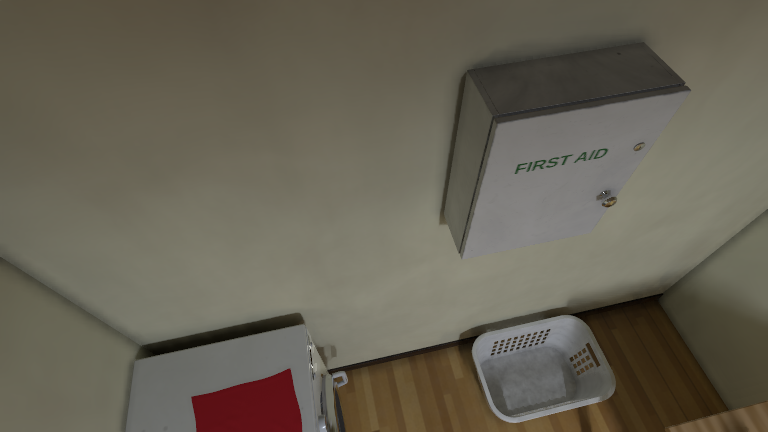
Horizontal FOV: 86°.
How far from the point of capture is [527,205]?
2.968 feet

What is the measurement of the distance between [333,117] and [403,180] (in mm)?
266

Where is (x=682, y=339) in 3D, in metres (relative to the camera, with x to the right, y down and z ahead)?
(1.571, 0.650, 2.163)

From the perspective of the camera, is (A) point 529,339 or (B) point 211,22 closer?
(B) point 211,22

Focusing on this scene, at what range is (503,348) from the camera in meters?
2.066

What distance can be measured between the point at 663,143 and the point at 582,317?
1.413 m

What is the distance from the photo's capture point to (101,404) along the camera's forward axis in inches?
44.56

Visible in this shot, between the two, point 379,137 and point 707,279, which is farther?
point 707,279

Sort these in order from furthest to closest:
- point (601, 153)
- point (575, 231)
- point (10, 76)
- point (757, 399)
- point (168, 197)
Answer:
1. point (757, 399)
2. point (575, 231)
3. point (168, 197)
4. point (601, 153)
5. point (10, 76)

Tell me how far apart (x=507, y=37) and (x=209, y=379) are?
125.5 cm

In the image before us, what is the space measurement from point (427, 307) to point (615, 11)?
3.992 feet

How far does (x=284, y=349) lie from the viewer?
133.2 centimetres

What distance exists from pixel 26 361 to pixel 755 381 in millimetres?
2609

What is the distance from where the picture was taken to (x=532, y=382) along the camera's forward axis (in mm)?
2054

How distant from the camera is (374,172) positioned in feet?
3.080

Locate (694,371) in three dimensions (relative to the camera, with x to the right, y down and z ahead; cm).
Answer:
(156.3, 78.3, 206.9)

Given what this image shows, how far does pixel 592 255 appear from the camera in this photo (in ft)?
5.274

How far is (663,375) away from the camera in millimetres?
2062

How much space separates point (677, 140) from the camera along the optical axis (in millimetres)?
1098

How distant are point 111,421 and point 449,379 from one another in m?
1.452

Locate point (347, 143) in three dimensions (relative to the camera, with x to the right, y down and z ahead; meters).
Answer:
(-0.075, -0.150, 0.848)

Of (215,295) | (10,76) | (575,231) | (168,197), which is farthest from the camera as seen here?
(215,295)
